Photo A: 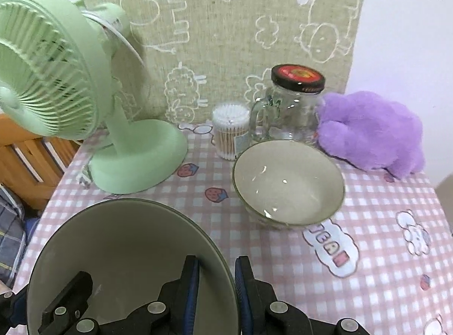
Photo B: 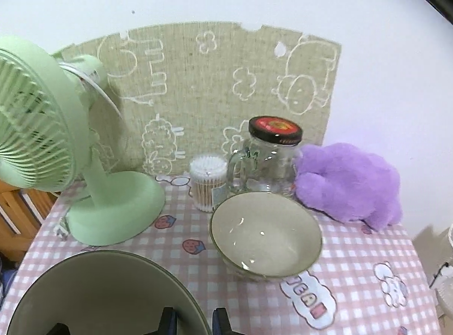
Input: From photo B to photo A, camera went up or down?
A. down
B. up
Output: A
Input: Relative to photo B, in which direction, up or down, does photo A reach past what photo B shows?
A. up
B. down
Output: B
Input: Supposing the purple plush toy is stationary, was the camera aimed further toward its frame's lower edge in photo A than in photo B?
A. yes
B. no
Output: A
